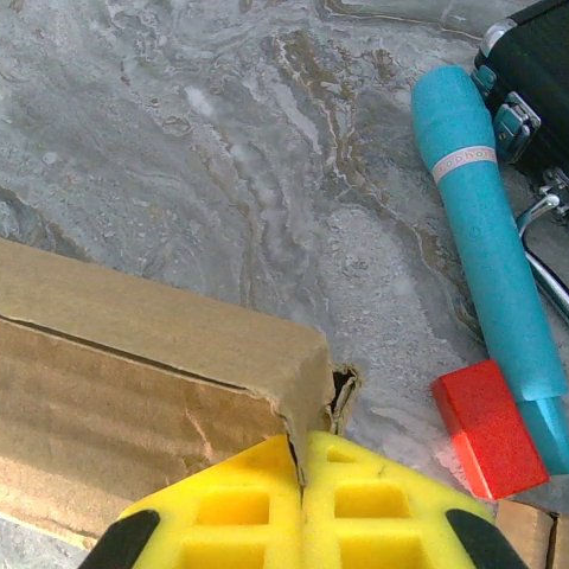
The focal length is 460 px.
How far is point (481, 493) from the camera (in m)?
0.22
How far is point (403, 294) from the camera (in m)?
0.28
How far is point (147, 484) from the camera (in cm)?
10.5
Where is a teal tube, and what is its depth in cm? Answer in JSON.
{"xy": [491, 249], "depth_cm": 24.7}
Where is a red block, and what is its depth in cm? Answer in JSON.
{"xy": [488, 441], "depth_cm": 21.7}
